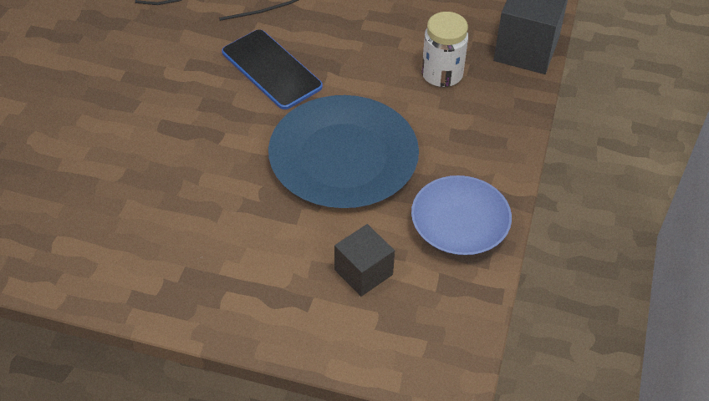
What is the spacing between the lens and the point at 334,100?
4.719 feet

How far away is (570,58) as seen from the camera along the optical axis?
8.828 feet

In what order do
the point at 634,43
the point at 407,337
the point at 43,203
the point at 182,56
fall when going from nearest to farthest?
1. the point at 407,337
2. the point at 43,203
3. the point at 182,56
4. the point at 634,43

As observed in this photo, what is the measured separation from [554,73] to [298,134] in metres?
0.390

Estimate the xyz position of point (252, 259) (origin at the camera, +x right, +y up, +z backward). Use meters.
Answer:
(-0.127, -0.073, -1.287)

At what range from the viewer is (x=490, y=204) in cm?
133.1

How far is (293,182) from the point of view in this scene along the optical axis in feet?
4.420

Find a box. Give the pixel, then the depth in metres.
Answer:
(529, 33), 1.451 metres

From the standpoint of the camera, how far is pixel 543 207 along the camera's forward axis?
93.69 inches

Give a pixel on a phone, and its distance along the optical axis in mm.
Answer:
(272, 69), 1484 mm

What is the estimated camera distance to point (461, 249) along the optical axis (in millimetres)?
1293

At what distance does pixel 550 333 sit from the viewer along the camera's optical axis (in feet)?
7.117

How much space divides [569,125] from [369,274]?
4.695 ft

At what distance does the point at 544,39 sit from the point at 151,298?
647mm

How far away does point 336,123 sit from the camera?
56.15 inches

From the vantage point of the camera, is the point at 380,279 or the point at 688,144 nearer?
the point at 380,279

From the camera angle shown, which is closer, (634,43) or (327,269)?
(327,269)

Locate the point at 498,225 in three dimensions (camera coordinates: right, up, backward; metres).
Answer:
(0.182, -0.032, -1.309)

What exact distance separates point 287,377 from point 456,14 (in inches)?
22.23
